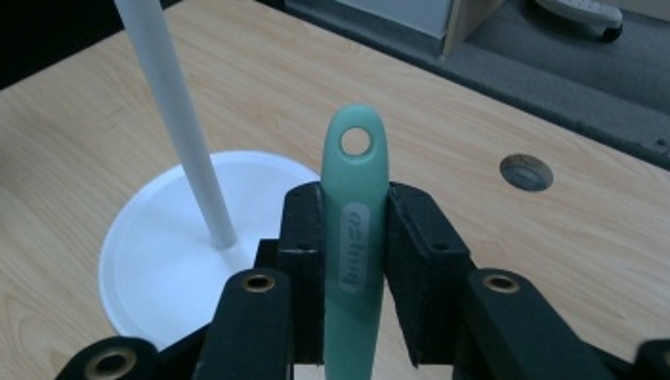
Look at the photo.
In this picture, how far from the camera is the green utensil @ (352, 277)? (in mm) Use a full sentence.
In camera coordinates, the green utensil @ (352, 277) has a depth of 109 mm.
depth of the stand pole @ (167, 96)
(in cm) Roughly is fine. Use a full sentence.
The depth of the stand pole @ (167, 96) is 22 cm.
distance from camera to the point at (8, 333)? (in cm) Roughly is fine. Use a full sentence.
From the lens, the point at (8, 333) is about 30 cm away.
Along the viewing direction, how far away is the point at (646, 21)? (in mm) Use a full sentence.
Measured from the camera, the point at (646, 21) is 1731 mm away.
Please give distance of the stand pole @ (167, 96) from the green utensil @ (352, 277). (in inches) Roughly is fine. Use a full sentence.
As the crow flies, the stand pole @ (167, 96) to the green utensil @ (352, 277) is 6 in.
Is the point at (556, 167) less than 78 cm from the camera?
yes
